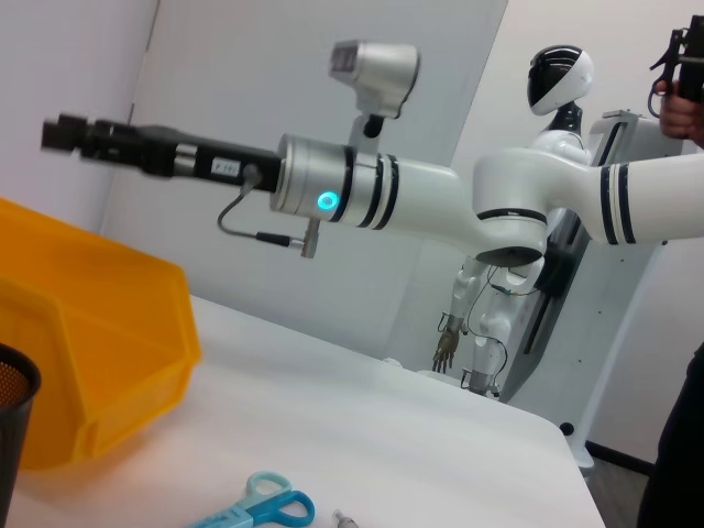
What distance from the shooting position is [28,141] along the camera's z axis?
642 millimetres

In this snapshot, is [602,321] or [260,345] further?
[602,321]

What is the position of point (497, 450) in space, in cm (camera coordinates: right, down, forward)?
(15.2, 18.3, 66.9)

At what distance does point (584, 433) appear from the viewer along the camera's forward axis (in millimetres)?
2029

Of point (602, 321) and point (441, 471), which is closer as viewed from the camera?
point (441, 471)

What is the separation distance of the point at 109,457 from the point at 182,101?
507 millimetres

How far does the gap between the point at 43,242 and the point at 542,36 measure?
229.0cm

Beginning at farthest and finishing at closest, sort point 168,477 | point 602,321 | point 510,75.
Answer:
point 510,75 > point 602,321 > point 168,477

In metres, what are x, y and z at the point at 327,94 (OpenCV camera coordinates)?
(-0.021, -0.208, 0.809)

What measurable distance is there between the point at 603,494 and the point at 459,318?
0.859 meters

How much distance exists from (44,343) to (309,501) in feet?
0.678

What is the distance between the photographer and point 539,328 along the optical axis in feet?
6.600

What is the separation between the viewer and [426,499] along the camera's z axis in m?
0.532

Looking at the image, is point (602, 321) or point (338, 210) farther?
point (602, 321)

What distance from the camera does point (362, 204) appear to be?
54.6 centimetres

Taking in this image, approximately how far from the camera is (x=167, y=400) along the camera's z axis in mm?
488

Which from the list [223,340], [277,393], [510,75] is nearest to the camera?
[277,393]

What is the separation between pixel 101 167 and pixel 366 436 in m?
0.468

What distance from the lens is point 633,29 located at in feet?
7.909

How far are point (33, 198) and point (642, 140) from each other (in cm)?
165.9

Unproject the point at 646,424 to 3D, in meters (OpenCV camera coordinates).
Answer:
(1.220, 0.639, 2.739)

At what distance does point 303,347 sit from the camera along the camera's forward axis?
0.785 m

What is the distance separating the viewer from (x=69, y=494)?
40.9 centimetres
